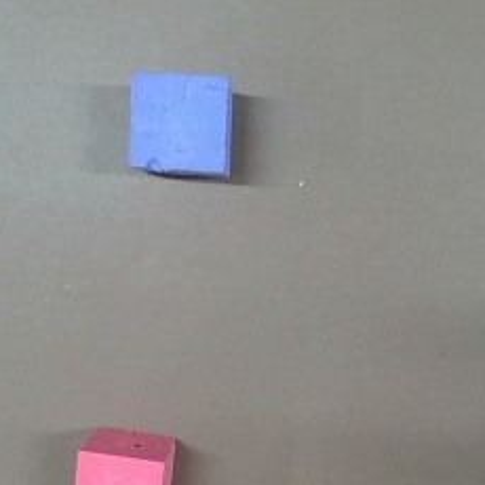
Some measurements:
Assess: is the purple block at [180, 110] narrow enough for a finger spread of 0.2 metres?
Yes
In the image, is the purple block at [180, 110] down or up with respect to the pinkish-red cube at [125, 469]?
Up
